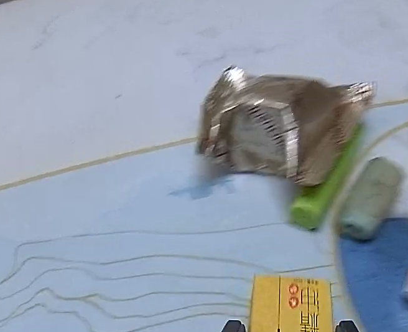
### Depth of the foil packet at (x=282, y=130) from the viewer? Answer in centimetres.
23.1 cm

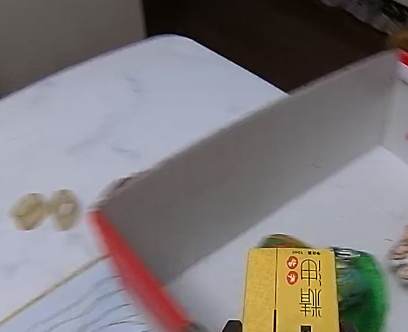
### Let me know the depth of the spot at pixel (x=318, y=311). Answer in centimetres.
13.3 cm

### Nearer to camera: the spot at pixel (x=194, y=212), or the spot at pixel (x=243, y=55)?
the spot at pixel (x=194, y=212)

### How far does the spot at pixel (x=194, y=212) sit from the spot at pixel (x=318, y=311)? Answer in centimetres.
18.9 cm

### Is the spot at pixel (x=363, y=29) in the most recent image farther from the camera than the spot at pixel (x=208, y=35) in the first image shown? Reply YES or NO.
YES

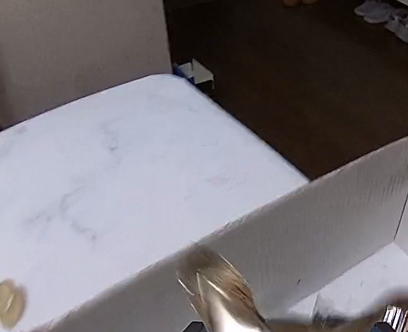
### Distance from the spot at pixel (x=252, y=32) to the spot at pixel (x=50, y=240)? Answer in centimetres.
195.9 cm

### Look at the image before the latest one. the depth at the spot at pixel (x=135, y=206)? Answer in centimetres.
27.9 cm

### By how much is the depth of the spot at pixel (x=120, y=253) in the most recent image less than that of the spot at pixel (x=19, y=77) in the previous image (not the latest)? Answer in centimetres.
89.3 cm

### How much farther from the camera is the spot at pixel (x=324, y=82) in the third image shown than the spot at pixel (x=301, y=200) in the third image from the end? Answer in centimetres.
159.9 cm

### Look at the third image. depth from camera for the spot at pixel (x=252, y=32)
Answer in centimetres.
217.3 cm

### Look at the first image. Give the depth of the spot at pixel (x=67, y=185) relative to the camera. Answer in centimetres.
27.2 cm

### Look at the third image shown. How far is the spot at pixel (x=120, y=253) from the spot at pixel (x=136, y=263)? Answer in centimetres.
1.7 cm

